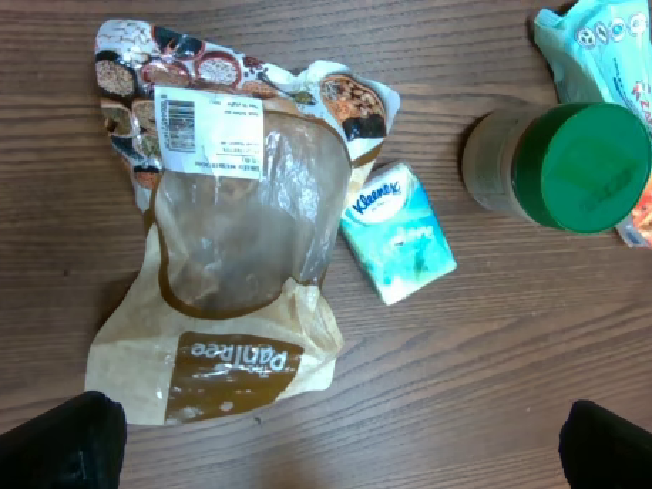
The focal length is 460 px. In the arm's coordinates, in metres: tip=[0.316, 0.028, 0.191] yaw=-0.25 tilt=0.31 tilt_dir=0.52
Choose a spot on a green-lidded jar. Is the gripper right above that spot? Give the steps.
Green-lidded jar: at (557, 158)
Going straight down, the gripper lands at: (270, 249)
Gap right in the image ~ 0.137 m
Gap up in the image ~ 0.049 m
Image right, in the arm's axes = (cos(yaw), sin(yaw)) = (cos(-0.25), sin(-0.25)) = (0.969, -0.247)
Image up, in the arm's axes = (-sin(yaw), cos(yaw)) = (0.247, 0.969)
Move = gap right * image right + gap up * image up = 0.137 * (0.969, -0.247) + 0.049 * (0.247, 0.969) = (0.145, 0.014) m
Goal = tip + move = (0.316, 0.028) + (0.145, 0.014) = (0.461, 0.042) m
Length of the move = sqrt(0.145**2 + 0.014**2) = 0.146 m
Lined up (within 0.02 m)? 0.146 >= 0.02, so no
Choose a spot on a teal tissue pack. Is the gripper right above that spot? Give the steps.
Teal tissue pack: at (389, 222)
Going straight down, the gripper lands at: (270, 249)
Gap right in the image ~ 0.071 m
Gap up in the image ~ 0.010 m
Image right, in the arm's axes = (cos(yaw), sin(yaw)) = (cos(-0.25), sin(-0.25)) = (0.969, -0.247)
Image up, in the arm's axes = (-sin(yaw), cos(yaw)) = (0.247, 0.969)
Move = gap right * image right + gap up * image up = 0.071 * (0.969, -0.247) + 0.010 * (0.247, 0.969) = (0.071, -0.008) m
Goal = tip + move = (0.316, 0.028) + (0.071, -0.008) = (0.387, 0.020) m
Length of the move = sqrt(0.071**2 + (-0.008)**2) = 0.071 m
Lined up (within 0.02 m)? 0.071 >= 0.02, so no
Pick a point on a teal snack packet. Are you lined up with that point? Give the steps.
Teal snack packet: at (595, 44)
Going straight down, the gripper lands at: (270, 249)
Gap right in the image ~ 0.198 m
Gap up in the image ~ 0.115 m
Image right, in the arm's axes = (cos(yaw), sin(yaw)) = (cos(-0.25), sin(-0.25)) = (0.969, -0.247)
Image up, in the arm's axes = (-sin(yaw), cos(yaw)) = (0.247, 0.969)
Move = gap right * image right + gap up * image up = 0.198 * (0.969, -0.247) + 0.115 * (0.247, 0.969) = (0.220, 0.063) m
Goal = tip + move = (0.316, 0.028) + (0.220, 0.063) = (0.536, 0.091) m
Length of the move = sqrt(0.220**2 + 0.063**2) = 0.229 m
Lined up (within 0.02 m)? 0.229 >= 0.02, so no
